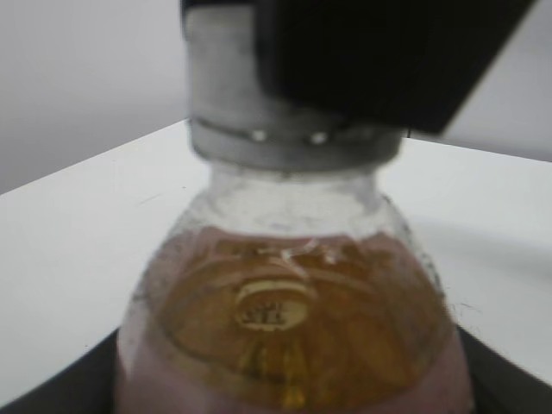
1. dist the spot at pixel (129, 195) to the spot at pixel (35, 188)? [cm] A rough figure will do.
Around 10 cm.
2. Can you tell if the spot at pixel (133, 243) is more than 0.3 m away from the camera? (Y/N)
Y
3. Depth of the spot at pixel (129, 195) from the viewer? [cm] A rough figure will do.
Depth: 43 cm.
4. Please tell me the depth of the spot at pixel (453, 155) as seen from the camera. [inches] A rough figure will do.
It's 21 in away.
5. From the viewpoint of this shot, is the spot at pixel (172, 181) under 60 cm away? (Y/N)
Y
